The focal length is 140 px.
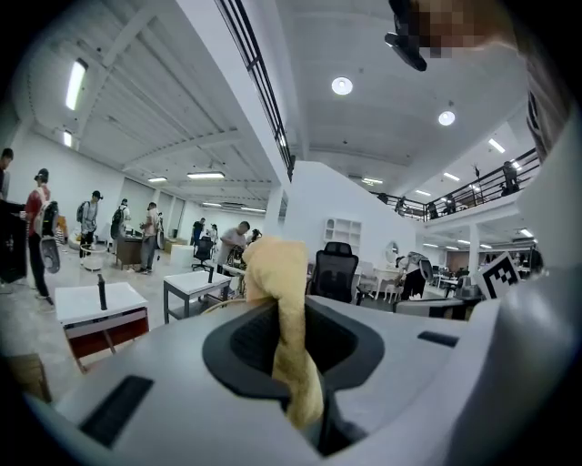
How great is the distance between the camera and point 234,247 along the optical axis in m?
2.495

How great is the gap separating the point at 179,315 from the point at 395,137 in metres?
8.088

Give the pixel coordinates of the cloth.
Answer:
(277, 264)

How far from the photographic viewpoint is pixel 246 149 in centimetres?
235.4

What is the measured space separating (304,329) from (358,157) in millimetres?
8123

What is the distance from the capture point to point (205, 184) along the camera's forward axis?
4.036 m

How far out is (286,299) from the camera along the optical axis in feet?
0.285

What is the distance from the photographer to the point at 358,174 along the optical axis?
7.689 meters

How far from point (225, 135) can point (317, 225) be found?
3.005m

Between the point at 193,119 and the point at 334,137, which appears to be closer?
the point at 193,119

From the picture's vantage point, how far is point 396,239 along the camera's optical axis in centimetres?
333.2

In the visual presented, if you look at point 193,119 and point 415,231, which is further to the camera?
point 415,231

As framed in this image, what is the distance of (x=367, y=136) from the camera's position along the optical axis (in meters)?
4.832

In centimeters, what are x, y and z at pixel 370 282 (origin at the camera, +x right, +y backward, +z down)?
(210.9, -309.2, 141.0)

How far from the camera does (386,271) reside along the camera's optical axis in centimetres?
298.7

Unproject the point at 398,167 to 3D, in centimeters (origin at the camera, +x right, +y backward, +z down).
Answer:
(603.7, -594.7, -338.6)

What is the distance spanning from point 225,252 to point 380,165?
27.393 ft

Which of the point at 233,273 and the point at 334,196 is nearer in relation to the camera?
the point at 233,273
